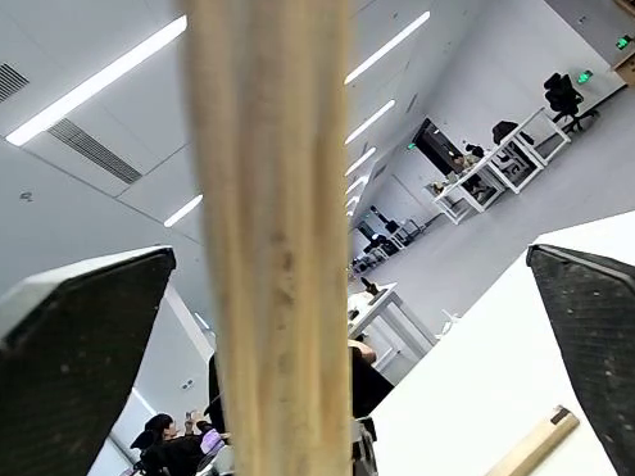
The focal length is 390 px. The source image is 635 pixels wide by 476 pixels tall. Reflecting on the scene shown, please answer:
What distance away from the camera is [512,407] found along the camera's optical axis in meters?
0.42

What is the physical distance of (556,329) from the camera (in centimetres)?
8.6

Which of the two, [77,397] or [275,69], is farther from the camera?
[275,69]

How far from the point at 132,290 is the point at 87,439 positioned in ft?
0.09

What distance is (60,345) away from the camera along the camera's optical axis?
0.06 metres

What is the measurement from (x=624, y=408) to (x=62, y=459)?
9.4 cm

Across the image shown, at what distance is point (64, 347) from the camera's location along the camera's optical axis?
64 millimetres

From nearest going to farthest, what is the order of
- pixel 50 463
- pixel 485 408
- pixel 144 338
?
pixel 50 463
pixel 144 338
pixel 485 408

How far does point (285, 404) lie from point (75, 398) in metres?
0.05

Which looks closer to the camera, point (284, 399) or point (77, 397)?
point (77, 397)

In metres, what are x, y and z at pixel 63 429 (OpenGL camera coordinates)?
(-0.040, -0.030, -0.064)

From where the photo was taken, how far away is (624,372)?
6.5cm

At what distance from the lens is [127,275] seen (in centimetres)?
8.1

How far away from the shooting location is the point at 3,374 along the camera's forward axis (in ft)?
0.18

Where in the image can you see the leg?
(270,230)

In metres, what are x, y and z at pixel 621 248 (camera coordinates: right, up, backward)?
(0.400, -0.014, -0.491)

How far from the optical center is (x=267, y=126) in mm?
92
